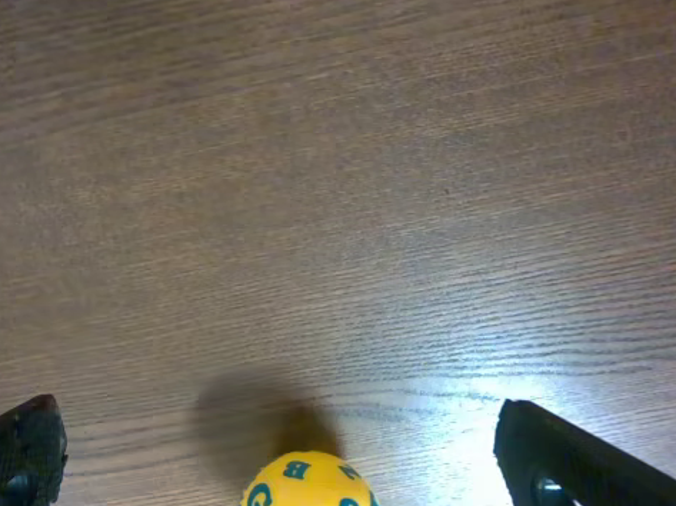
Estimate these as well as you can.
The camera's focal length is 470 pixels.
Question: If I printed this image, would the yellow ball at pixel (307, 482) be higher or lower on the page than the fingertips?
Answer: Lower.

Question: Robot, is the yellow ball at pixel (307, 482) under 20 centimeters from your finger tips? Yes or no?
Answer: Yes.

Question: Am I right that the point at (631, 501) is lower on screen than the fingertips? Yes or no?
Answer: Yes.

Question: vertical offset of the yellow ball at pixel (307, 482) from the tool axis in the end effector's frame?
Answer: 9.7 centimeters down.

